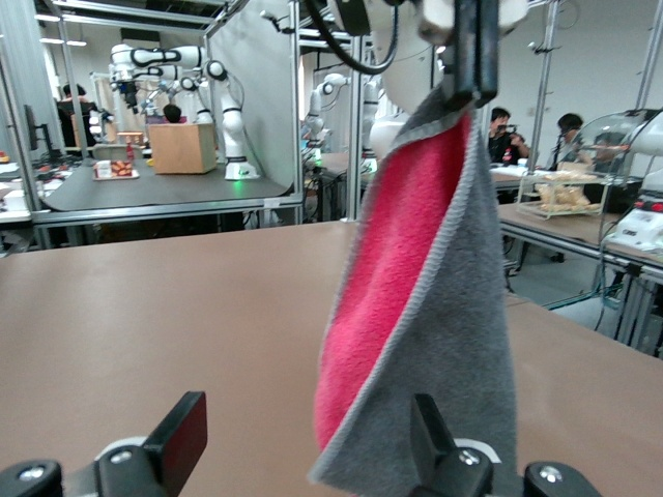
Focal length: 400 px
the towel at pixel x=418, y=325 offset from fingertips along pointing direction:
1.0 in
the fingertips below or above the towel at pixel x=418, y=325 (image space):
below
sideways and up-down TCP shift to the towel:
1.9 in to the right; 1.0 in up
